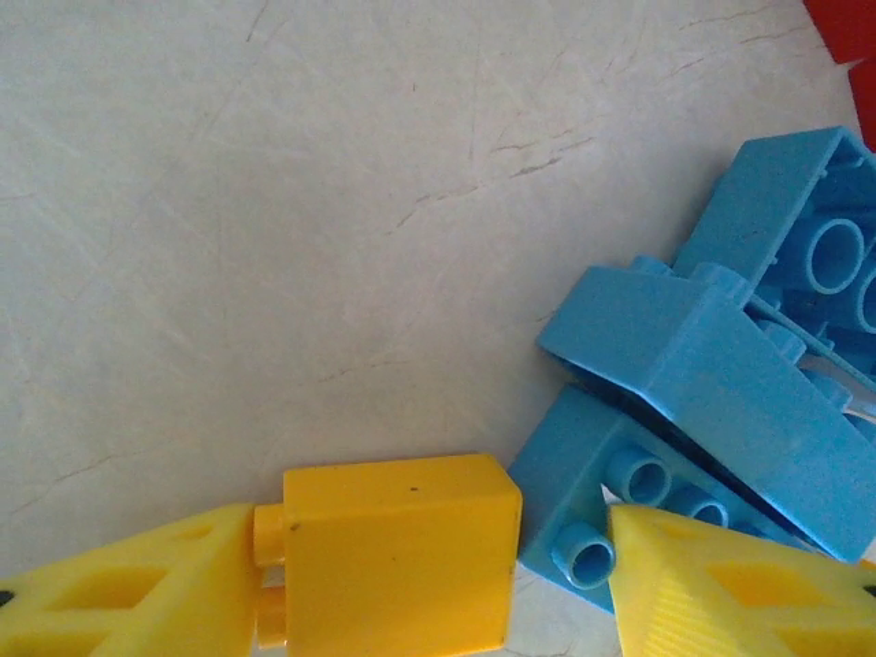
Q: Shift the hand to face the blue lego near 564,472: how much over and up or down in centimeters? Leave out the unit. Count right and up as positive.
A: [2.3, 0.7]
Q: Estimate how much forward motion is left before the fingertips draw level with the blue lego near 564,472. (Unit: centimeters) Leave out the unit.
A: 0.7
Q: Where does the yellow-orange lego near 397,555 sit laterally compared with the fingertips in centimeters? Leave out the unit. Use signs: + is right.
A: -0.6
Q: Camera-to-yellow-orange lego near 397,555 range in centimeters? Leave out the unit.
A: 8.5
